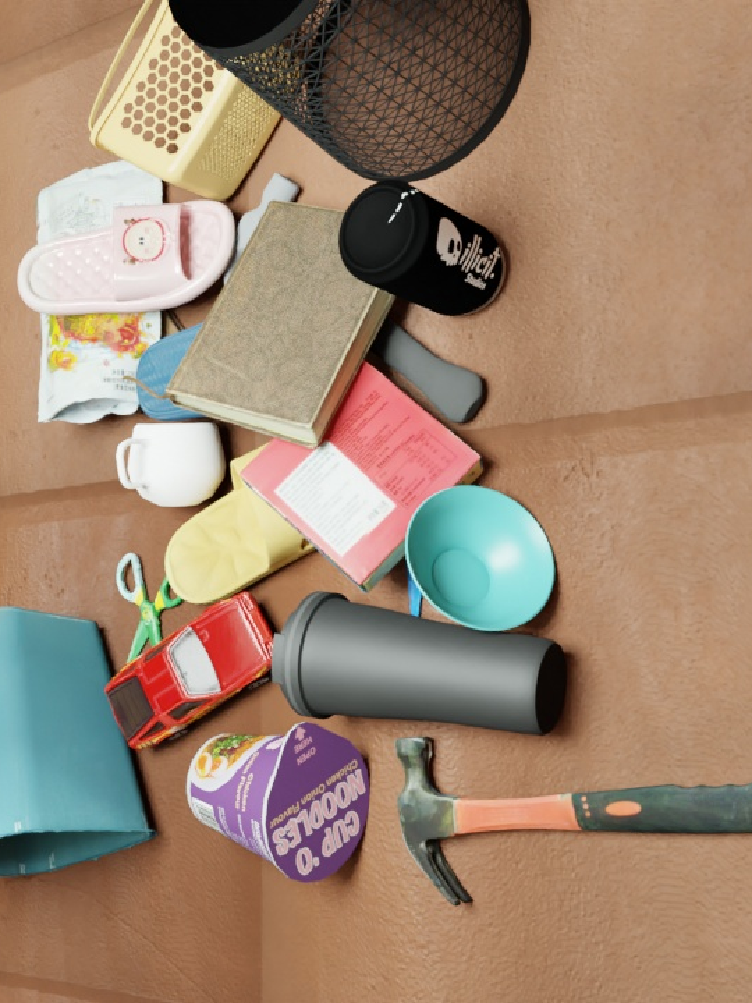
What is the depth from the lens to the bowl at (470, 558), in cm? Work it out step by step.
Edge pixels: (405, 557), (554, 558)
Actual size across the view ≈ 11.8 cm
Size in the image = √((554 - 405)² + (558 - 557)²) = 149 px
Focal length ≈ 1280 px
Distance from the camera = focal length · actual size / size in the image = 1280 · 11.8 / 149 = 101.4 cm
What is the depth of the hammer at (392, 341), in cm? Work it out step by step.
Edge pixels: (247, 213), (487, 395)
Actual size across the view ≈ 26.6 cm
Size in the image = √((487 - 247)² + (395 - 213)²) = 301 px
Distance from the camera = focal length · actual size / size in the image = 1280 · 26.6 / 301 = 113.1 cm
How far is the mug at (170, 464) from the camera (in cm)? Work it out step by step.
Edge pixels: (116, 464), (225, 464)
Actual size across the view ≈ 10.1 cm
Size in the image = 225 - 116 = 109 px
Distance from the camera = focal length · actual size / size in the image = 1280 · 10.1 / 109 = 118.6 cm
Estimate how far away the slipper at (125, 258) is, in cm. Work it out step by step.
Edge pixels: (17, 270), (233, 250)
Actual size across the view ≈ 20.5 cm
Size in the image = √((233 - 17)² + (270 - 250)²) = 217 px
Distance from the camera = focal length · actual size / size in the image = 1280 · 20.5 / 217 = 120.9 cm
